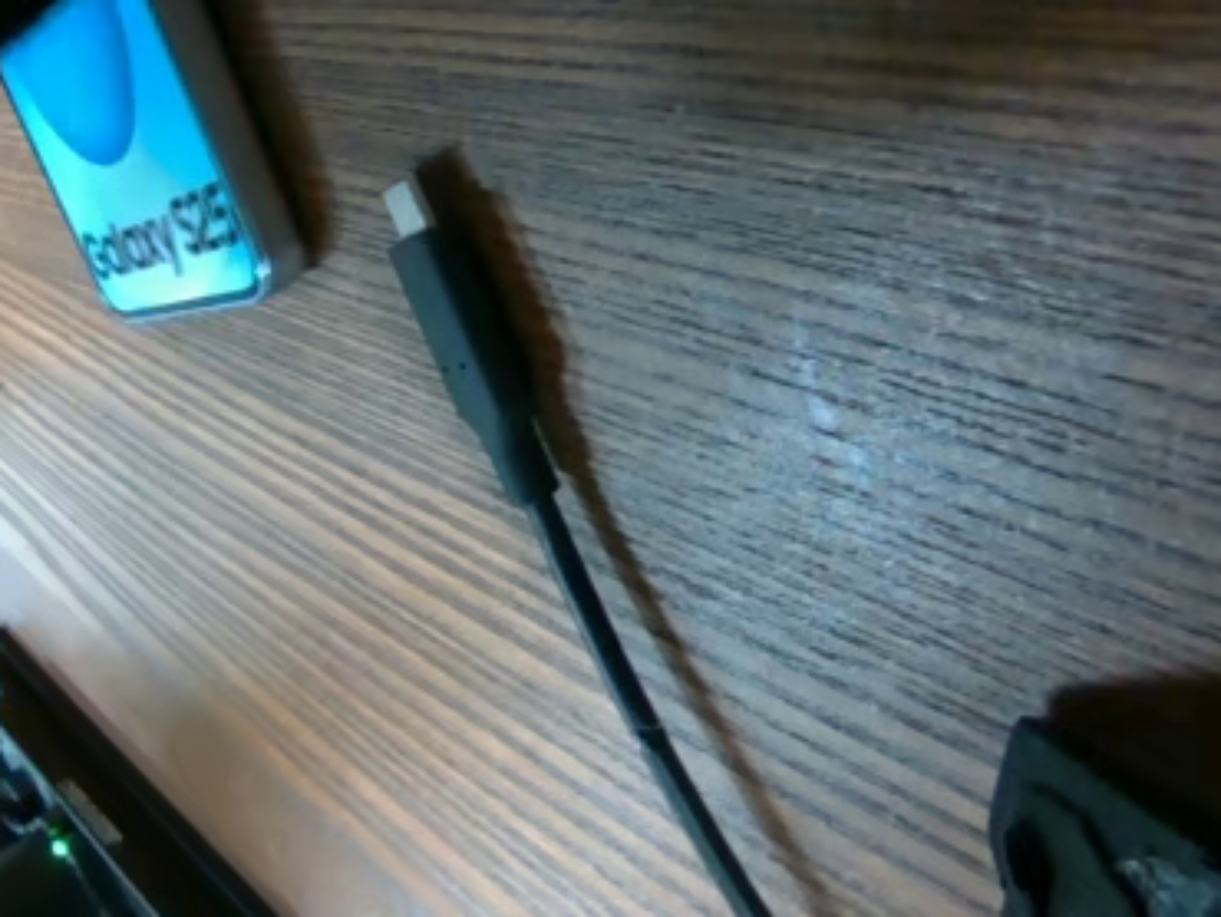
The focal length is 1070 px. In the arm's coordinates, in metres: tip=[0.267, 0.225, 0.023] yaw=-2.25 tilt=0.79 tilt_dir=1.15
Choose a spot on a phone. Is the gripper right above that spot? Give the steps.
Phone: at (150, 146)
Going straight down, the gripper lands at: (718, 556)
Error right in the image: about -0.092 m
Error up in the image: about 0.023 m
Image right, in the arm's axes = (cos(yaw), sin(yaw)) = (cos(-2.25), sin(-2.25)) = (-0.628, -0.778)
Image up, in the arm's axes = (-sin(yaw), cos(yaw)) = (0.778, -0.628)
Move = error right * image right + error up * image up = -0.092 * (-0.628, -0.778) + 0.023 * (0.778, -0.628) = (0.076, 0.057) m
New position = tip + move = (0.267, 0.225) + (0.076, 0.057) = (0.343, 0.282) m
Length of the move = sqrt(0.076^2 + 0.057^2) = 0.095 m
Lined up (within 0.02 m)? 0.095 >= 0.02, so no
